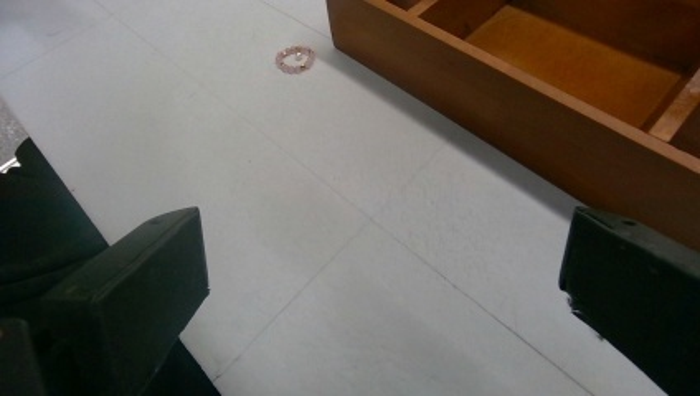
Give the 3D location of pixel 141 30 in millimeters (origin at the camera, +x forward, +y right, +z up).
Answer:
(295, -172, 140)

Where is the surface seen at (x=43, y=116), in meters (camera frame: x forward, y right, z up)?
(0.258, -0.221, 0.060)

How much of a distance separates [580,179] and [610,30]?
127 millimetres

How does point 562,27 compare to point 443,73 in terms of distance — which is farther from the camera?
point 562,27

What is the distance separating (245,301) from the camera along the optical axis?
7.03 inches

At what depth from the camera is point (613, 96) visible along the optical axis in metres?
0.21

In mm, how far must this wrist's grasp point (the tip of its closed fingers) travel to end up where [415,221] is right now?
82

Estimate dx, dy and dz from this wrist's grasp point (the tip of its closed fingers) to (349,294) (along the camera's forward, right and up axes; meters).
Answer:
(0.063, -0.009, -0.039)

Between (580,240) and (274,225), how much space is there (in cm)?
14.8

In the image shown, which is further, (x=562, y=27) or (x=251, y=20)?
(x=251, y=20)

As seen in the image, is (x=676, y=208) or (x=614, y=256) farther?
(x=676, y=208)

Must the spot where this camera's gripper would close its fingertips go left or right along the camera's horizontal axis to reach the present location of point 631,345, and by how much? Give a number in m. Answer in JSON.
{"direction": "right", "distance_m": 0.049}

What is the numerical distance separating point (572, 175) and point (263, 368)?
17.7cm

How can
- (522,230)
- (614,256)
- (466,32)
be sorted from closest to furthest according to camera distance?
(614,256)
(522,230)
(466,32)

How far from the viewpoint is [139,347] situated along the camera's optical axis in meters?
0.06

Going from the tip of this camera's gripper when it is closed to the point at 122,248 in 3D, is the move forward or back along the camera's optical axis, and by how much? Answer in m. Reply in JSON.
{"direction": "back", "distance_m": 0.043}

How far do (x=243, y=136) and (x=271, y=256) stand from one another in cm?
8.6

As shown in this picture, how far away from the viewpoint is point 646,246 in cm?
6.9

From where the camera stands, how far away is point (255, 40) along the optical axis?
0.902ft

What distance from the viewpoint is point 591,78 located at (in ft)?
0.73

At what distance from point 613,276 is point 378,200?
130 millimetres

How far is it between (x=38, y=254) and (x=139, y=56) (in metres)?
0.16

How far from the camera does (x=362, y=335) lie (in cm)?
16.6

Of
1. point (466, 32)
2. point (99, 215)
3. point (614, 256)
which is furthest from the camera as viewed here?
point (466, 32)

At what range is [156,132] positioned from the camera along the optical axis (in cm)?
23.9

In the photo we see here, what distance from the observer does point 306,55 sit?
0.26 metres

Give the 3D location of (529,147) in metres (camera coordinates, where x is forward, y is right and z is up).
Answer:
(0.188, 0.095, 0.027)
